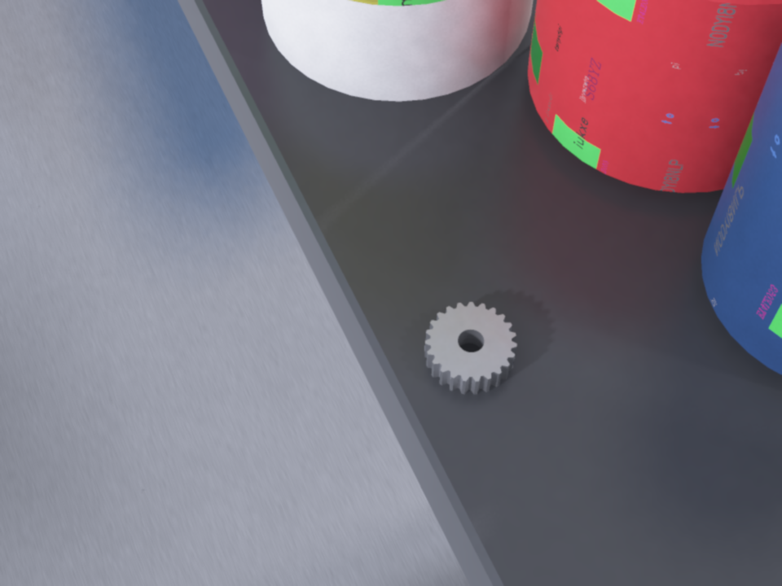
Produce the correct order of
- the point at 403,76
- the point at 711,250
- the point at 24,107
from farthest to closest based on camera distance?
the point at 24,107, the point at 403,76, the point at 711,250

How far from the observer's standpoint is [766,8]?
27.5cm

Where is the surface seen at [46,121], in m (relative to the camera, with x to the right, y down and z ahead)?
(-0.359, -0.179, 1.229)

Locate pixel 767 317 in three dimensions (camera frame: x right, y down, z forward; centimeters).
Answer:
(9.4, 0.6, 29.3)

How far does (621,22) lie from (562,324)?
0.267ft

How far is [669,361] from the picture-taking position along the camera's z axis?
0.314m

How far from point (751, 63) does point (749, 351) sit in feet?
0.243

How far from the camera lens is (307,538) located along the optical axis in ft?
3.245

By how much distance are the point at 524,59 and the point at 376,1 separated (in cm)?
6.4

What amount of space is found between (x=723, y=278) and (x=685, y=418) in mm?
38

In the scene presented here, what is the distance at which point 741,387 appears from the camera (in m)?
0.310

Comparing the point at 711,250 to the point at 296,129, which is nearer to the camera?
the point at 711,250

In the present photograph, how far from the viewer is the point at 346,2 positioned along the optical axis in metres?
0.331

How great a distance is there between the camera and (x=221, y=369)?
1074mm

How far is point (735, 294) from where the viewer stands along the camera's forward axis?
30.1cm

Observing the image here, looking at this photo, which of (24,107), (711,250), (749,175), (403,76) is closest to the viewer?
(749,175)

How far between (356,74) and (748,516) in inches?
6.65

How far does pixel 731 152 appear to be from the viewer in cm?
32.2

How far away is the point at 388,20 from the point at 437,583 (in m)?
0.710

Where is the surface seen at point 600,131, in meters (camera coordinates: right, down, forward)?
(0.058, -0.045, 0.328)

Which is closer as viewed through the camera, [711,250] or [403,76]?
[711,250]

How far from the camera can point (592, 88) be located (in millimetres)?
318

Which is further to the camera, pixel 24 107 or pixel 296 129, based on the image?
pixel 24 107
